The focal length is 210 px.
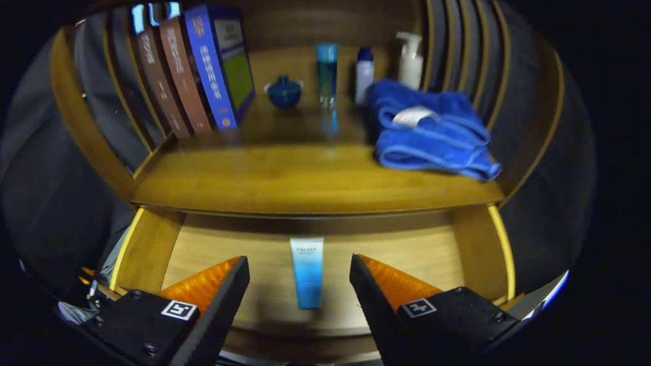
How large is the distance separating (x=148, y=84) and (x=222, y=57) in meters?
0.138

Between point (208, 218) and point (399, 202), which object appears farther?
point (208, 218)

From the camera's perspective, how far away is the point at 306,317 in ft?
0.747

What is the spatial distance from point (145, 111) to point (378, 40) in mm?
479

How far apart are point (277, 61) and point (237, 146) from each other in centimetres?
25.5

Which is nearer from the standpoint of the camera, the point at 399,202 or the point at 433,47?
the point at 399,202

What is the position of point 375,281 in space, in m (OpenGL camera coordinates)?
(0.030, -0.064, -0.103)

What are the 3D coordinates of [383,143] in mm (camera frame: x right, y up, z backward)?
(68, 52, -232)

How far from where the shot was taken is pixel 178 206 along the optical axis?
0.207m

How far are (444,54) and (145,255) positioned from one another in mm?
668

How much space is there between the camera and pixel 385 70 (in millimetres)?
394

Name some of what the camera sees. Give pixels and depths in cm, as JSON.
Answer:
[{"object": "blue cap", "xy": [366, 54], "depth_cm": 28.9}, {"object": "shallow pale-wood drawer", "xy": [464, 247], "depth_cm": 27.2}]

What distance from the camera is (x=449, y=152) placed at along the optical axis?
214 millimetres

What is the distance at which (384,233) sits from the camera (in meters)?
0.317

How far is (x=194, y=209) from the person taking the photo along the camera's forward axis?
0.681 feet

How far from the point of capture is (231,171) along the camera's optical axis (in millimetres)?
251

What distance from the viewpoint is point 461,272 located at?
259 mm
